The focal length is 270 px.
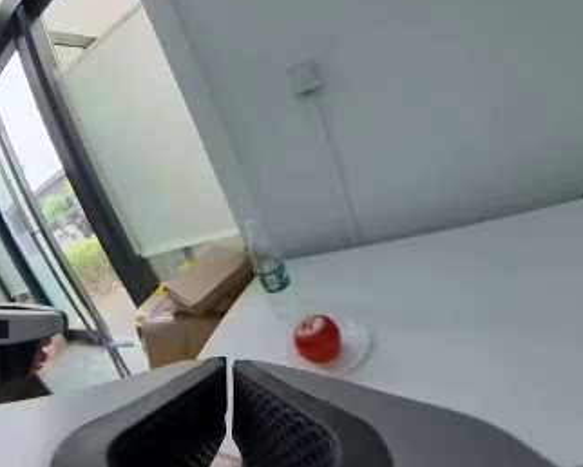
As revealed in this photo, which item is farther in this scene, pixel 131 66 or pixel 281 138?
pixel 131 66

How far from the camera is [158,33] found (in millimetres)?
677

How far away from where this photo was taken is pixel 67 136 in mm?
1111

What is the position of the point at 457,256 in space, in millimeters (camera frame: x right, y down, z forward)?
(350, 48, 557)

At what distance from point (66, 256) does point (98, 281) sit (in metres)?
0.35

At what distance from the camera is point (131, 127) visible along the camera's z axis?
1.10 meters

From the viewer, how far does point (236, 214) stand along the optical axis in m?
0.88

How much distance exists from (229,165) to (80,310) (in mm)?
1986

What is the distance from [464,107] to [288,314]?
0.69m

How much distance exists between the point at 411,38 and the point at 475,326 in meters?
0.68

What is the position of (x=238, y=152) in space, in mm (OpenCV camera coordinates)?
(-160, -251, 816)

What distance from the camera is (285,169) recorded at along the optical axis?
0.81 m

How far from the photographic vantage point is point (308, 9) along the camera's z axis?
2.039ft

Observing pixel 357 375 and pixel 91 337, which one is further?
pixel 91 337

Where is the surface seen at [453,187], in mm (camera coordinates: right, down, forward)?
(464, -126, 750)

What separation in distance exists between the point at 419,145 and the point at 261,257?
53.0cm

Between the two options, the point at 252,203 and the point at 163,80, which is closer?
the point at 252,203

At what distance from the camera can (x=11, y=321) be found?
0.17 m

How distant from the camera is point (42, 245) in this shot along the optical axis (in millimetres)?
1569

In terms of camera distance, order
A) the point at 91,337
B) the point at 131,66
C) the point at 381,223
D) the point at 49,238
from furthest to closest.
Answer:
the point at 91,337
the point at 49,238
the point at 131,66
the point at 381,223

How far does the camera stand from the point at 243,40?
0.68m

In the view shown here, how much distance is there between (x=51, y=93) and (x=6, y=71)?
746 millimetres

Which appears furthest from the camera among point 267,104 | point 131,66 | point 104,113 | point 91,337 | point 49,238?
point 91,337
